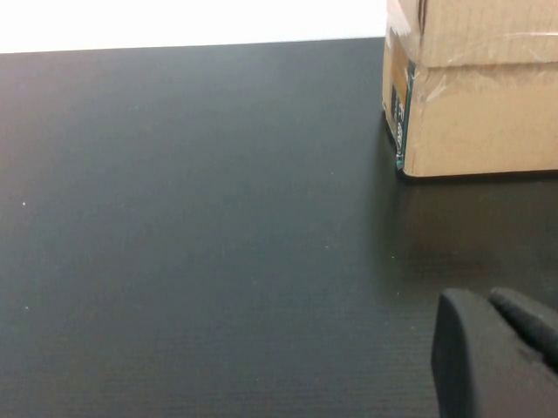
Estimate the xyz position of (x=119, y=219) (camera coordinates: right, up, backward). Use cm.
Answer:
(-9.7, 0.1, -33.0)

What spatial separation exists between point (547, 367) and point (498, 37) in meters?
0.241

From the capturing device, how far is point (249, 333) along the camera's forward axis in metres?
0.259

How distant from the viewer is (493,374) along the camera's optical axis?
7.7 cm

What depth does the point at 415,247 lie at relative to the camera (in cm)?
29.8

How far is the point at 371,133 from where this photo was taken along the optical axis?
390mm

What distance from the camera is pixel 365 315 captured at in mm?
264

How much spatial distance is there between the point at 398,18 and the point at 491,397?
29.3cm

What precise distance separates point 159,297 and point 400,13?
0.213 meters

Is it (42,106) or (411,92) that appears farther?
(42,106)

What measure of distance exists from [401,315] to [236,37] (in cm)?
38.5

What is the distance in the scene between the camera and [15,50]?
22.12 inches

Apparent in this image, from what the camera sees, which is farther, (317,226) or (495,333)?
(317,226)

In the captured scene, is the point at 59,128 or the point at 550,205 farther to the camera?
the point at 59,128

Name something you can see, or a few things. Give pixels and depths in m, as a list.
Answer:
- table (218,219): 0.326 m

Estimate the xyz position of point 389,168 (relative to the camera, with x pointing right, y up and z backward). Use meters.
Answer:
(0.076, 0.035, -0.356)

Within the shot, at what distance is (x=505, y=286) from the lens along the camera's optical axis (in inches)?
10.75

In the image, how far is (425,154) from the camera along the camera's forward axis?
331 millimetres
